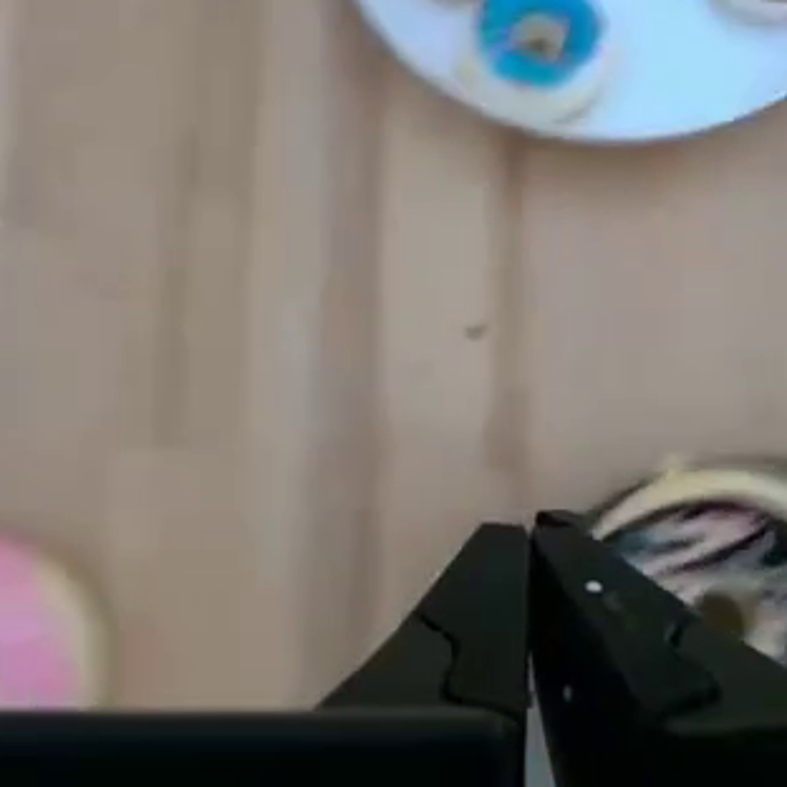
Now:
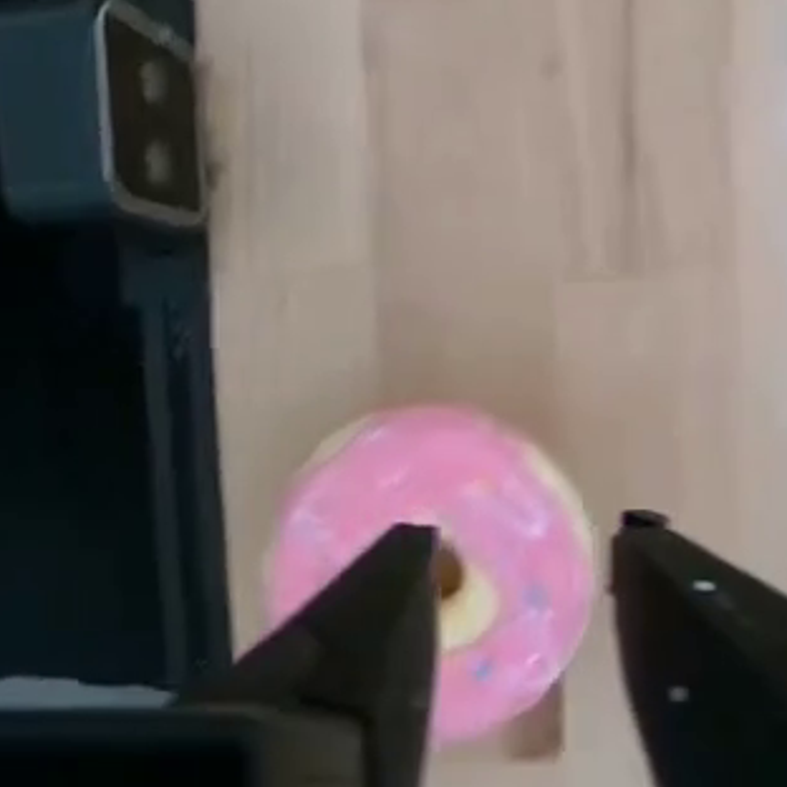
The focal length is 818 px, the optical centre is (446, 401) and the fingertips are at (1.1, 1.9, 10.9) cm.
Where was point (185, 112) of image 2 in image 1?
out of view
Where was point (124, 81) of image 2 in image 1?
out of view
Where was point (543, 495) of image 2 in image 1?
[42, 608]
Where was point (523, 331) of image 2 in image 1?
[81, 487]
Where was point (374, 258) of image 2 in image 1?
out of view
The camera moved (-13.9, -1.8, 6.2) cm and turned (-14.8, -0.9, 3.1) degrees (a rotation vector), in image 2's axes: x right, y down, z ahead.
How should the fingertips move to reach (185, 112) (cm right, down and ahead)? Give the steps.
Match in image 1: out of view, so can't triangulate
Depth ≈ 19.7 cm
Right of the camera = (x - centre x) * depth / focal length = (185 - 446) * 19.7 / 818 = -6.3 cm
Down from the camera = (y - centre y) * depth / focal length = (112 - 401) * 19.7 / 818 = -7.0 cm
From the fingertips = (right, down, depth) - fingertips = (-6.3, -7.0, 19.7) - (1.1, 1.9, 10.9) = (-7.4, -8.9, 8.8) cm
Between the fingers? no
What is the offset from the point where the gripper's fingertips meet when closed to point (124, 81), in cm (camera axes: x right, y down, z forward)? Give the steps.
Match in image 1: out of view, so can't triangulate
Depth ≈ 17.1 cm
Right of the camera = (x - centre x) * depth / focal length = (124 - 446) * 17.1 / 818 = -6.7 cm
Down from the camera = (y - centre y) * depth / focal length = (81 - 401) * 17.1 / 818 = -6.7 cm
From the fingertips = (right, down, depth) - fingertips = (-6.7, -6.7, 17.1) - (1.1, 1.9, 10.9) = (-7.8, -8.6, 6.2) cm
Between the fingers? no
